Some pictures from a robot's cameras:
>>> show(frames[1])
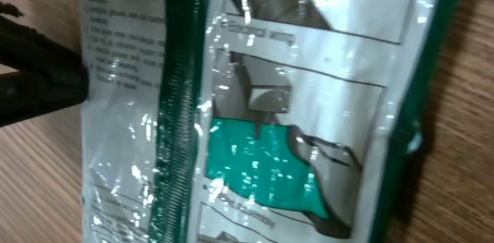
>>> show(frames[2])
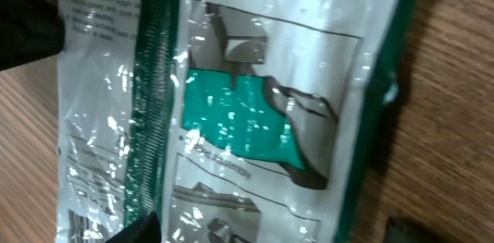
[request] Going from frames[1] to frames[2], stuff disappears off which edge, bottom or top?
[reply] top
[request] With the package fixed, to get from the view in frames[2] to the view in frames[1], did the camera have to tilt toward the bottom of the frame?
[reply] no
